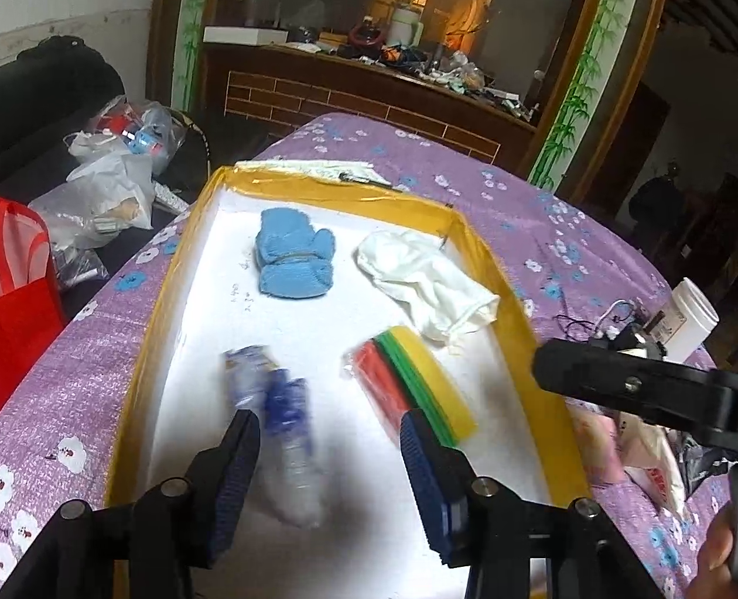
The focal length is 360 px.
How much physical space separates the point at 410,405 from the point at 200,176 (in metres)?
0.981

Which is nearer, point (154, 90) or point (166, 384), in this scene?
point (166, 384)

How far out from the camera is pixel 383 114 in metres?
1.098

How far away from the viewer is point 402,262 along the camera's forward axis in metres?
0.263

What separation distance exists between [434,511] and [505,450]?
0.156m

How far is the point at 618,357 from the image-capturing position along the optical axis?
9.9cm

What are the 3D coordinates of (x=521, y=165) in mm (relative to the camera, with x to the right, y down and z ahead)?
(569, -497, 1185)

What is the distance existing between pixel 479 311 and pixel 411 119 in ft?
3.398

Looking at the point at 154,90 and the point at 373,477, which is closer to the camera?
the point at 373,477

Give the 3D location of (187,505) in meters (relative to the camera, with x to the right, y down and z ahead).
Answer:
(-0.040, 0.046, 0.063)

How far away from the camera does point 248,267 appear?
249mm

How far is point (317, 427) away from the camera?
0.181m

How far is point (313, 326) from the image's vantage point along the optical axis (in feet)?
0.755

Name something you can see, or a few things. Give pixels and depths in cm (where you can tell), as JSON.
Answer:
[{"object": "blue-and-clear bag", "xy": [289, 439]}, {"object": "white cloth", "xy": [427, 281], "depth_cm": 25.9}, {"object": "blue cloth", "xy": [295, 263], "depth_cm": 22.6}]

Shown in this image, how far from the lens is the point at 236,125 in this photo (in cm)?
109.6

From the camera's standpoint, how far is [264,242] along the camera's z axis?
0.720 ft

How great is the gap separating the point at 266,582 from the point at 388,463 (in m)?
0.089

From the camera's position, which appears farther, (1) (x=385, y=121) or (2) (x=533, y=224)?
(1) (x=385, y=121)
